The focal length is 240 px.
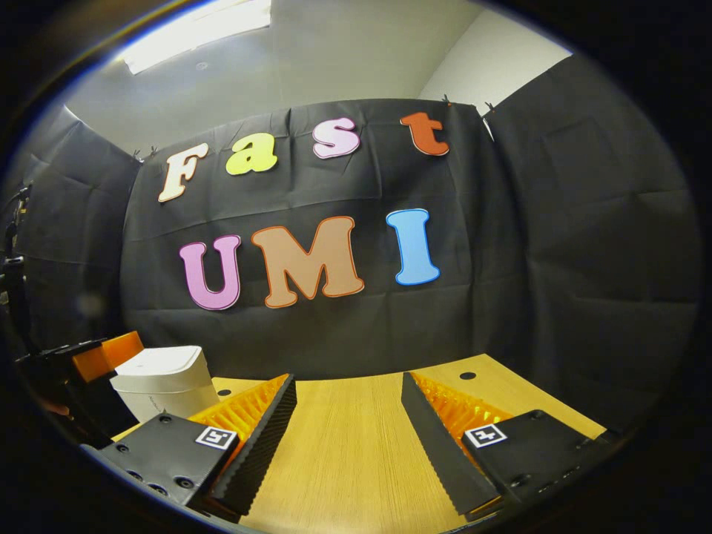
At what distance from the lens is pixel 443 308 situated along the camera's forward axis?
2.725ft

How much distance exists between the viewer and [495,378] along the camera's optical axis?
24.66 inches

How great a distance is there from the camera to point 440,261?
2.783 feet

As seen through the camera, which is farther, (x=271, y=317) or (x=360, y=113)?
(x=360, y=113)

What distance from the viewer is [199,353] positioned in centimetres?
40.1

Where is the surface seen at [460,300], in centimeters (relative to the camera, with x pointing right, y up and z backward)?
(38.9, -12.8, -83.4)

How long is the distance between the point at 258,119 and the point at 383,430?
1.515 meters

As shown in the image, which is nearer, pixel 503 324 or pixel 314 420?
pixel 314 420

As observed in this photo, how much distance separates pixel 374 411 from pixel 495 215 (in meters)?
0.917

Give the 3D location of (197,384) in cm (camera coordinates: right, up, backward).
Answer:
(-29.5, -24.0, -33.0)

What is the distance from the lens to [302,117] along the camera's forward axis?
0.937 meters

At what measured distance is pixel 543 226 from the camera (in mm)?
760

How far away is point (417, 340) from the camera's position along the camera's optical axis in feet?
2.696

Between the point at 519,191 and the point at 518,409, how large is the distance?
948mm

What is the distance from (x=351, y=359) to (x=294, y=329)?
240 millimetres

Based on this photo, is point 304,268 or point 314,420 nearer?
point 314,420

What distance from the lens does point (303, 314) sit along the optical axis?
81.8cm
